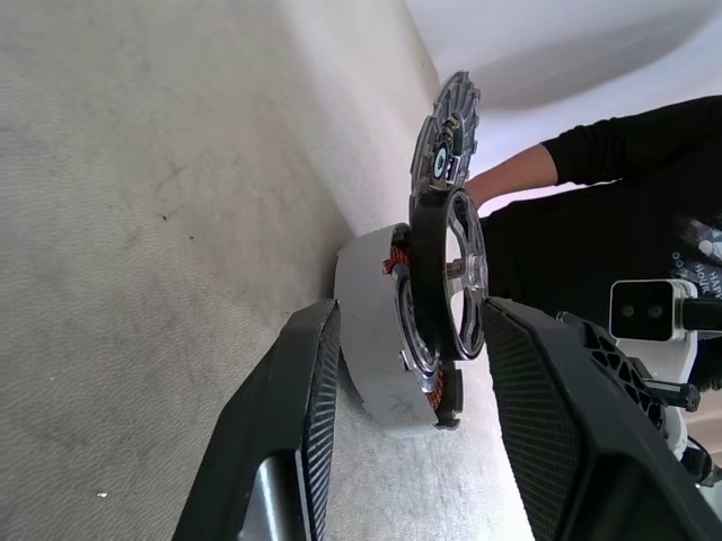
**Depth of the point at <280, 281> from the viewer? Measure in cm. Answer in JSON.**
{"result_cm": 15.0}

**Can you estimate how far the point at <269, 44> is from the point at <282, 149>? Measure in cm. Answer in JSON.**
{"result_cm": 5.4}

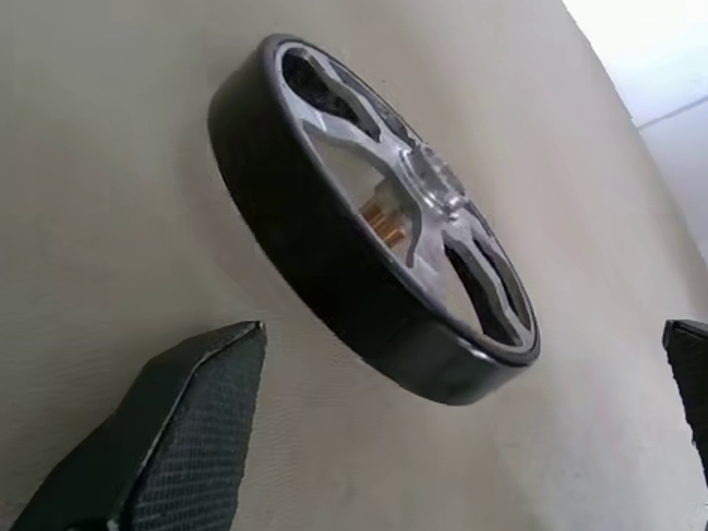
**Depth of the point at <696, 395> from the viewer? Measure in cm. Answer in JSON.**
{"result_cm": 8.8}

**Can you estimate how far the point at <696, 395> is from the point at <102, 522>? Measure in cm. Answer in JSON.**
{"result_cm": 8.4}

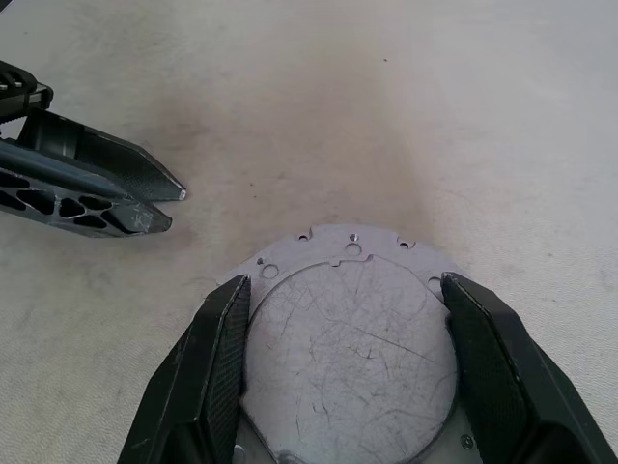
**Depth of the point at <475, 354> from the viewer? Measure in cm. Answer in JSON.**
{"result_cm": 8.1}

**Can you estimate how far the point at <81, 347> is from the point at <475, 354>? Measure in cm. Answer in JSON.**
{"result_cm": 12.7}

